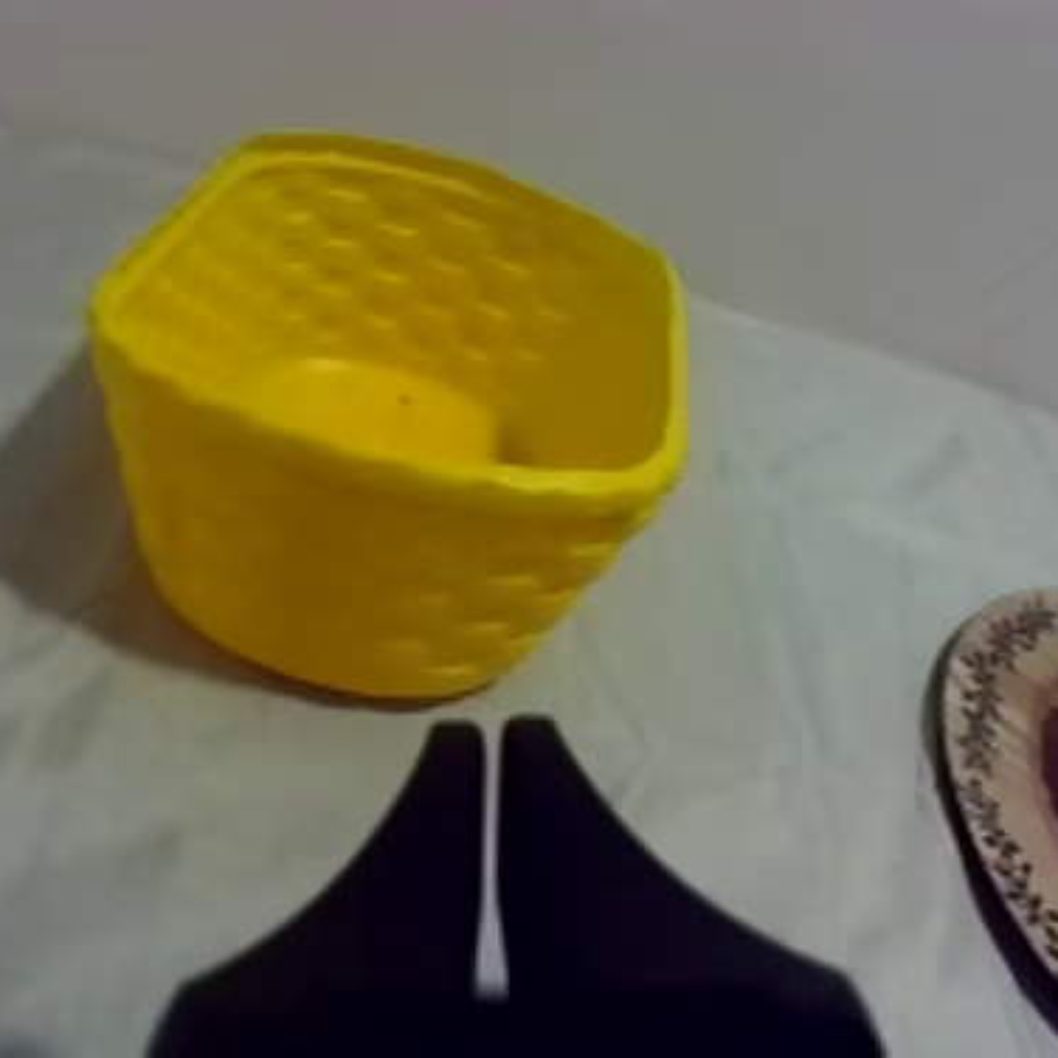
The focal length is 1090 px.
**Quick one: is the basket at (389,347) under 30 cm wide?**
Yes

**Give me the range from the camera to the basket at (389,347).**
52 cm

